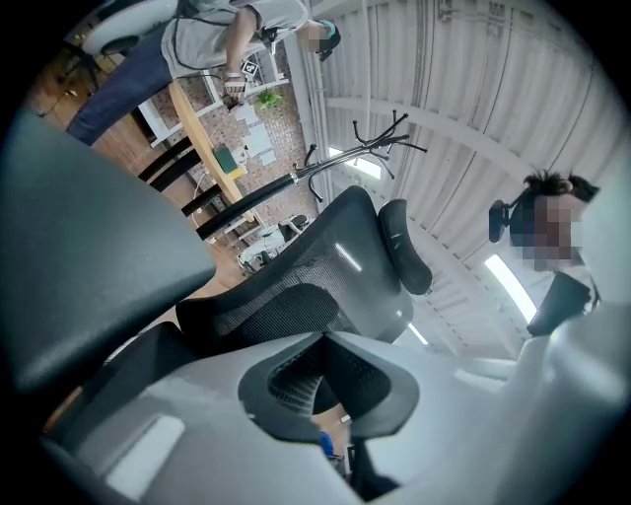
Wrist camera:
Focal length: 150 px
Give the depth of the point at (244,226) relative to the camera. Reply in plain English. 3.00 meters.
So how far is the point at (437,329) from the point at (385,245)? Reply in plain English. It comes to 3.78 meters.
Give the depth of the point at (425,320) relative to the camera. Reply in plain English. About 2.98 meters.
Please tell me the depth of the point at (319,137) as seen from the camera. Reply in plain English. 2.42 meters from the camera.
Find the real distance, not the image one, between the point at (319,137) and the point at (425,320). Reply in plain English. Close to 4.62 meters.
